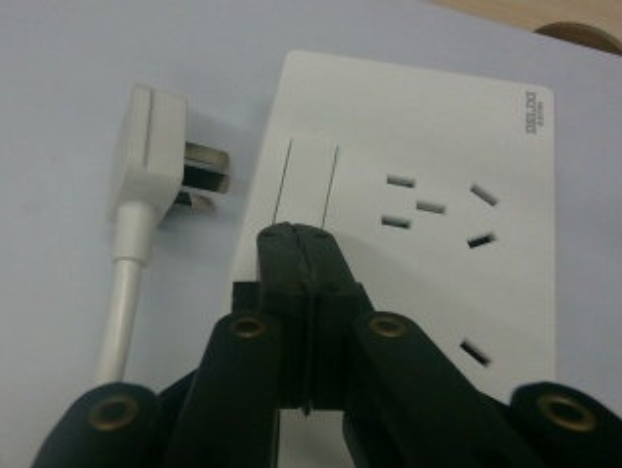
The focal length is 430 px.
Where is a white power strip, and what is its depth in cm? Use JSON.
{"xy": [405, 163], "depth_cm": 12.7}
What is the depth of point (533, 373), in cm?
10.4
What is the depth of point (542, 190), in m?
0.122
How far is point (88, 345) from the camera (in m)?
0.135
